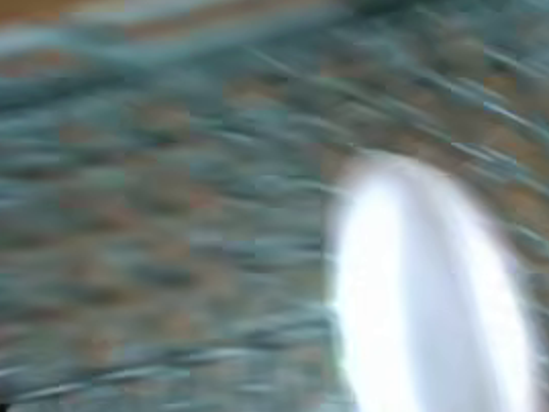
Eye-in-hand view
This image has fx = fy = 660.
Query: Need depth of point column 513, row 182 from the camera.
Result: around 0.418m
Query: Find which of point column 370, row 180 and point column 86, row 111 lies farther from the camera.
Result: point column 86, row 111
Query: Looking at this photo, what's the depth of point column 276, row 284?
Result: around 0.435m
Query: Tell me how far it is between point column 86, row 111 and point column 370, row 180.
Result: around 0.246m
